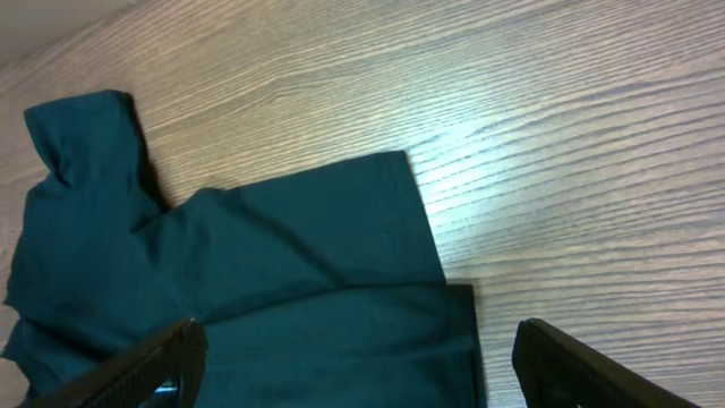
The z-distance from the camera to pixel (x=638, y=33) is 11.6 in.
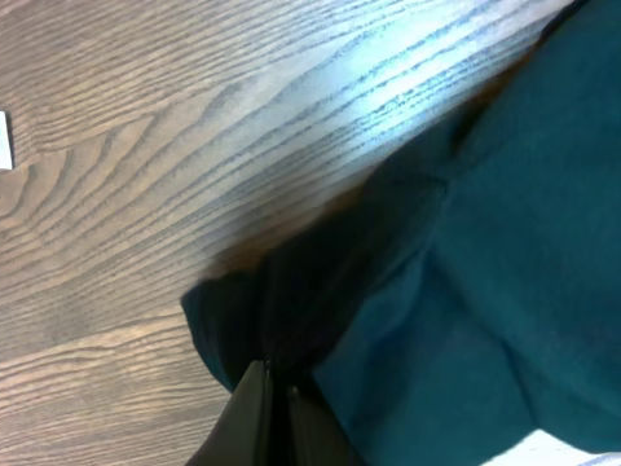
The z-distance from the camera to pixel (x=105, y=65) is 9.8 in.
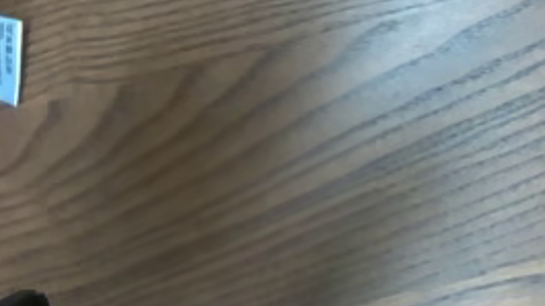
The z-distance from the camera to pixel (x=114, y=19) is 11.5 in.
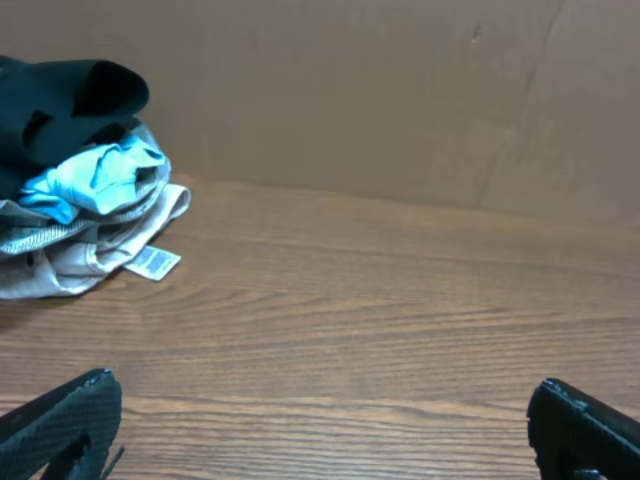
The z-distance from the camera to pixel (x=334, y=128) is 23.0 in.
